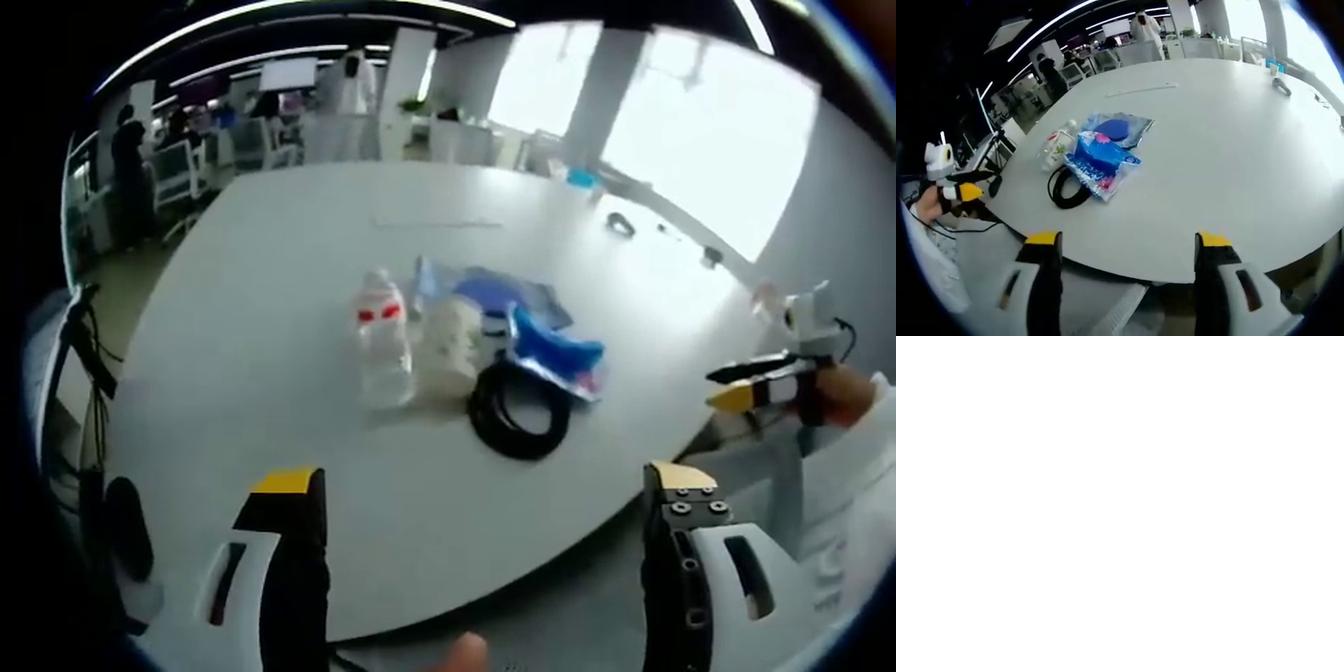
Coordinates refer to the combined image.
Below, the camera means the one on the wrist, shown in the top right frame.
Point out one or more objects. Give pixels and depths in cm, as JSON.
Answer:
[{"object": "white counter", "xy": [1232, 161], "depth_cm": 22.1}, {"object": "packet", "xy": [1098, 161], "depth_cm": 26.2}, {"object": "bottle", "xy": [1057, 147], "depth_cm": 31.1}]

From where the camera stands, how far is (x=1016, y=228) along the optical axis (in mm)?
277

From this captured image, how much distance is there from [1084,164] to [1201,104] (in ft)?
1.162

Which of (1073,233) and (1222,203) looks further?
(1073,233)

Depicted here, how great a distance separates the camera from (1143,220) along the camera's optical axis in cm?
21.4

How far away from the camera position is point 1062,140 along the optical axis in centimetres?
31.5

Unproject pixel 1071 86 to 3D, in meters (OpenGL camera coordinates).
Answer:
(-1.113, 1.698, -2.491)

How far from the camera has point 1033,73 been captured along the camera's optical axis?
3.375m

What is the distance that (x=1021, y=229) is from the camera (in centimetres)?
26.9

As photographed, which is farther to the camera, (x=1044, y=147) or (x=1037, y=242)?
(x=1044, y=147)

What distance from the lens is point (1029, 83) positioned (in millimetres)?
3421

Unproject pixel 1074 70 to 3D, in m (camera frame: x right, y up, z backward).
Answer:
(-0.993, 1.905, -2.209)

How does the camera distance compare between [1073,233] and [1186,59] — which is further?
[1186,59]

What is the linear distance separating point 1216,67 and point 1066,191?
904 millimetres

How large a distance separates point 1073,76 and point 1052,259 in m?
3.110

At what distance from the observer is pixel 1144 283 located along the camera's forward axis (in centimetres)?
15.7

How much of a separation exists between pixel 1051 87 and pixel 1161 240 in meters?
3.803

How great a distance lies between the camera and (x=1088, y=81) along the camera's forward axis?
3.039 ft
